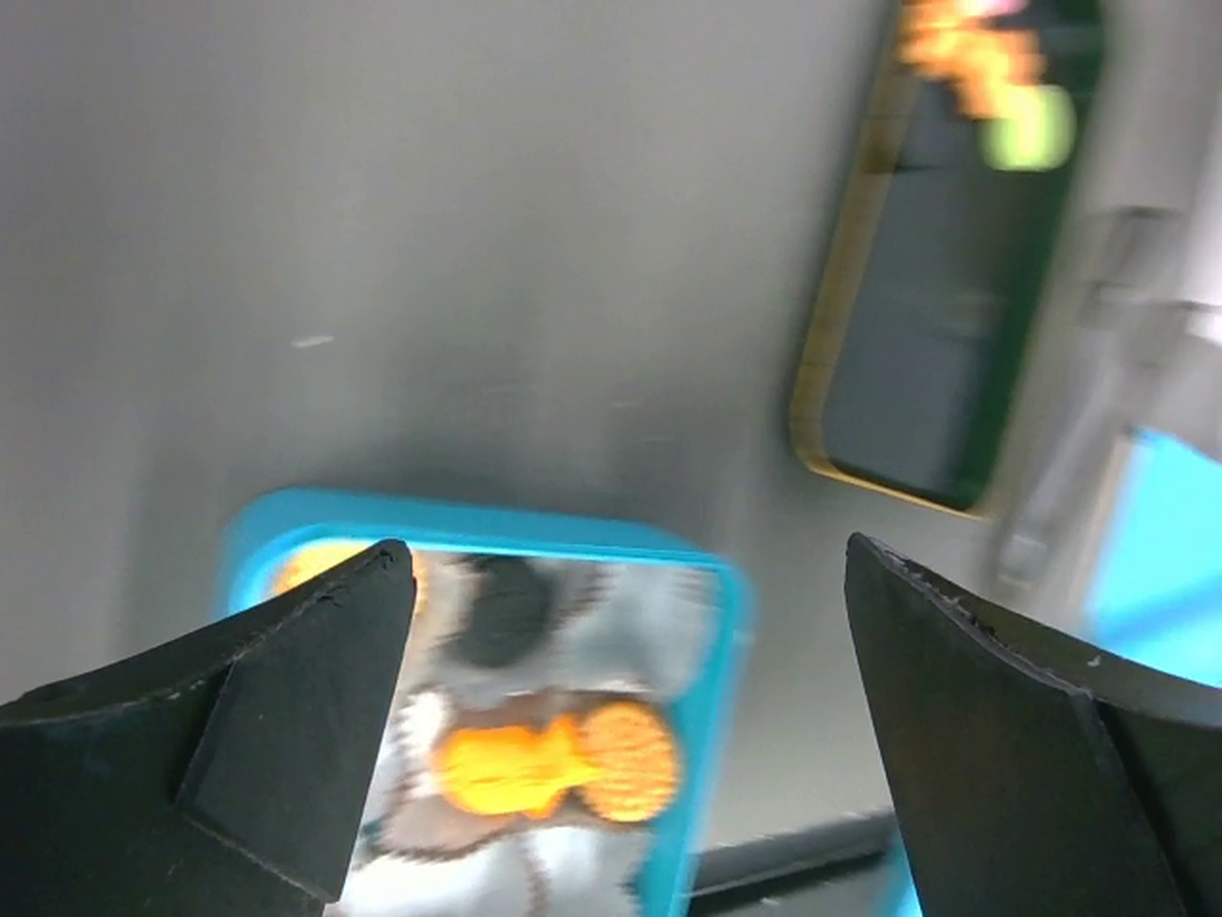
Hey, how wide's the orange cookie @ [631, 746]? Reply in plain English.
About 3.8 cm.
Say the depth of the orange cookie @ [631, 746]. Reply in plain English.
31.0 cm, roughly.
